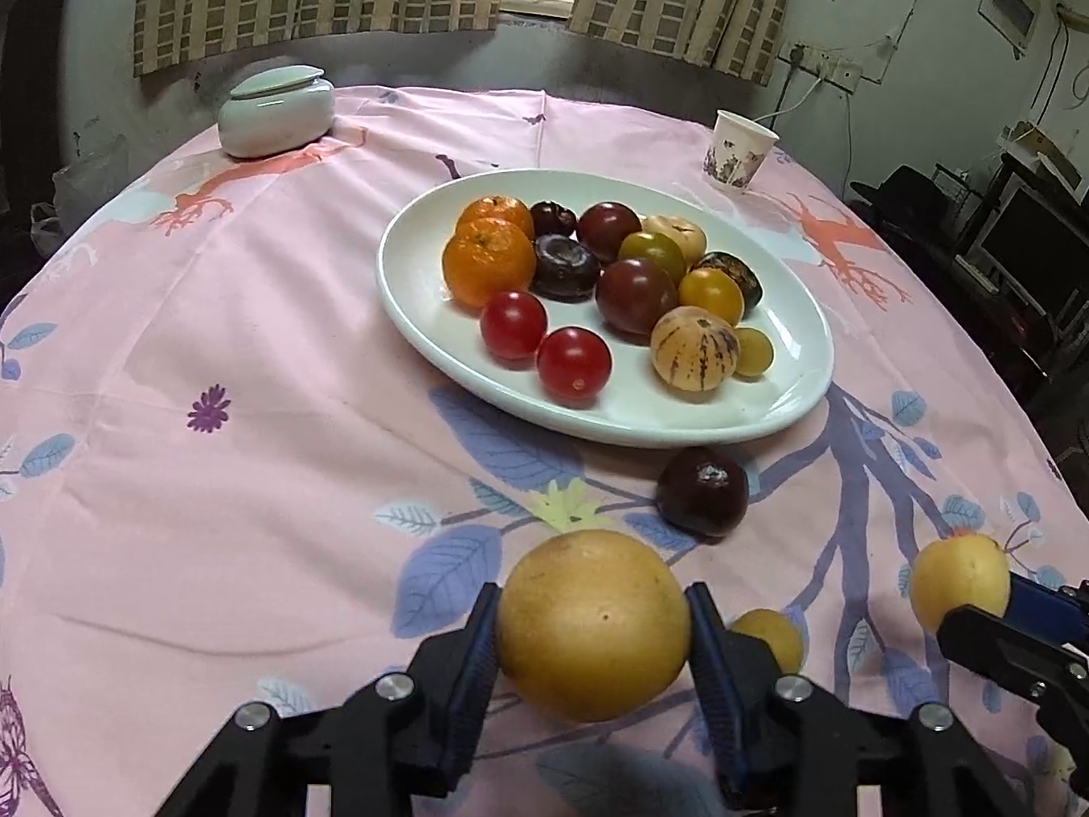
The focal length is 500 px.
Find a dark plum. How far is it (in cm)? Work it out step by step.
Location: (703, 493)
Endpoints: (661, 471), (745, 512)
Apparent span = √((745 - 661)² + (512 - 471)²) = 93 px
Physical span ≈ 3.6 cm
Depth = focal length × physical span / apparent span = 500 × 3.6 / 93 = 19.4 cm
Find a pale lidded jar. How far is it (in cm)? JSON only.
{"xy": [276, 111], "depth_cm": 31.8}
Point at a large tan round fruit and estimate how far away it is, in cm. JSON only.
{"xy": [593, 626], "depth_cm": 9.7}
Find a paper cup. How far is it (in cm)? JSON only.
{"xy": [739, 149], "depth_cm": 42.2}
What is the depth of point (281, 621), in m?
0.134
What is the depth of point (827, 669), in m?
0.168
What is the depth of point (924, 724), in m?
0.061
